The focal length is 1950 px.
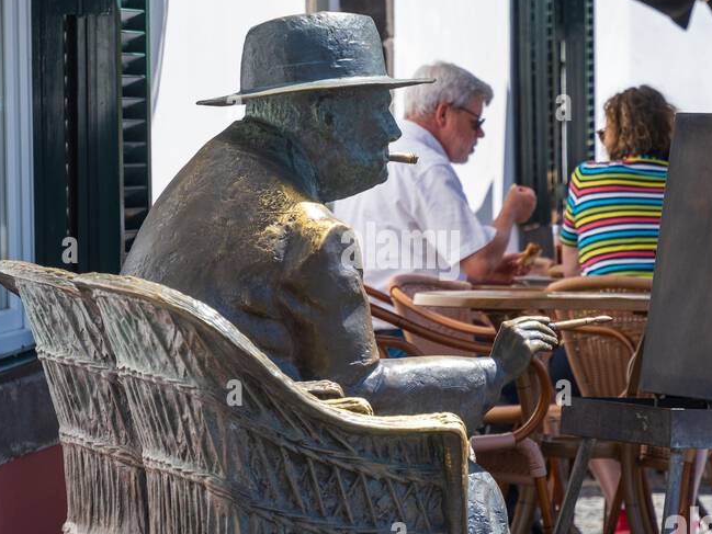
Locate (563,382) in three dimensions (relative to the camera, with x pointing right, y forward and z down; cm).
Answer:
(69, 643, 38)

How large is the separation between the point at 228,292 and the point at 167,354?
34 centimetres

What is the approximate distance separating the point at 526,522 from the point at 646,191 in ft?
4.00

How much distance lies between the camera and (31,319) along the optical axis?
12.8 ft

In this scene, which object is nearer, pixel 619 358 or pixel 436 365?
pixel 436 365

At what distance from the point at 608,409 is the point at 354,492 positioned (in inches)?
39.6

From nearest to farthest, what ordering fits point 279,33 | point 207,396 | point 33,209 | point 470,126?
point 207,396 → point 279,33 → point 33,209 → point 470,126

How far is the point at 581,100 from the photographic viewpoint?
527 inches

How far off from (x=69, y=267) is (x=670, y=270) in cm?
228

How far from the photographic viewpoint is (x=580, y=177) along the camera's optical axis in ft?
21.9

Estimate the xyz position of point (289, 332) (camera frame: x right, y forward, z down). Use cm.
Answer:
(-13, 369, 12)

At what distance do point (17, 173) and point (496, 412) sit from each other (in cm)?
160

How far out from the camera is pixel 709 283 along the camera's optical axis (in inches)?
161

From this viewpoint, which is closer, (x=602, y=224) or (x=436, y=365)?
(x=436, y=365)

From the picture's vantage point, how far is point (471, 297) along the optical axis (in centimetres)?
538

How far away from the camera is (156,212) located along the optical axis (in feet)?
12.6

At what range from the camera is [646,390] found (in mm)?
4256

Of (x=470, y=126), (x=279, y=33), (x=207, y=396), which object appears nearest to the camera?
(x=207, y=396)

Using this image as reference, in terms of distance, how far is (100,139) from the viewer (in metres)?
5.99

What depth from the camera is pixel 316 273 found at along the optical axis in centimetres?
363

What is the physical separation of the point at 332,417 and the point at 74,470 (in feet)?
2.64

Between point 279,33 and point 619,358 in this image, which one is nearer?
point 279,33

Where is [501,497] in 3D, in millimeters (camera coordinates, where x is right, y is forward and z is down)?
(305, 4060, 482)
